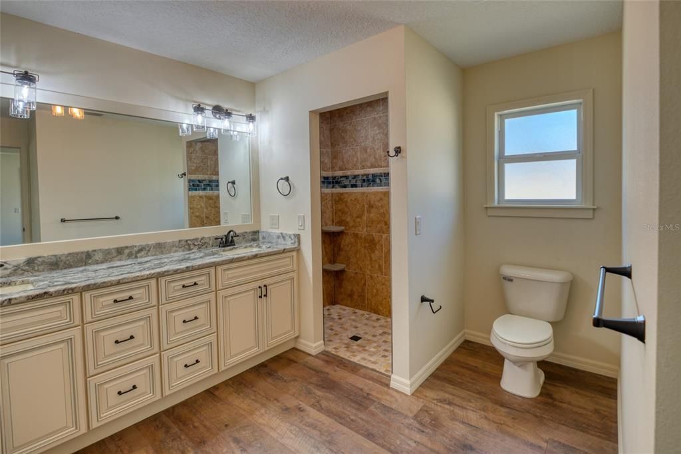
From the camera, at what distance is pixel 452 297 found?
285 cm

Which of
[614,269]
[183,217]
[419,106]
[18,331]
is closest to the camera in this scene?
[614,269]

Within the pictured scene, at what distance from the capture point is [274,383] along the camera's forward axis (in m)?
2.43

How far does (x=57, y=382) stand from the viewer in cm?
168

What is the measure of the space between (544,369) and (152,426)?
2693 millimetres

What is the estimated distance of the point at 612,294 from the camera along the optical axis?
2.34m

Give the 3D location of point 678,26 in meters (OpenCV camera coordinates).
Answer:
(0.47, -0.28, 0.48)

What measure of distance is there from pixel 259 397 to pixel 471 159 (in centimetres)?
249

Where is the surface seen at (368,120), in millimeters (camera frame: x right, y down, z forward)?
(301, -1158, 3689)

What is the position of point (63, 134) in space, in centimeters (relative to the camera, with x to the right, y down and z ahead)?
(-177, -59, 215)

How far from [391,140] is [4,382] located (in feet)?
7.75

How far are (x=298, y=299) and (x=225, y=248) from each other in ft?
2.50

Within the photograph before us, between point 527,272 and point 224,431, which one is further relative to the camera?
point 527,272

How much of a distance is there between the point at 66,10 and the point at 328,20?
4.84ft

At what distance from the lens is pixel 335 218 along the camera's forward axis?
4.07 metres

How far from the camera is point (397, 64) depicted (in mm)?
2178

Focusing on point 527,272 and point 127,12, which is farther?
point 527,272

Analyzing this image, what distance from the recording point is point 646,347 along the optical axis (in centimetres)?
62

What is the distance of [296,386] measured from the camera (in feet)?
7.82

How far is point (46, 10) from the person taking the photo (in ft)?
6.21

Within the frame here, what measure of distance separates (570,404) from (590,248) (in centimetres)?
106

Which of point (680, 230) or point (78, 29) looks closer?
point (680, 230)

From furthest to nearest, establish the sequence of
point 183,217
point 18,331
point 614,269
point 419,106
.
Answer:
point 183,217 → point 419,106 → point 18,331 → point 614,269
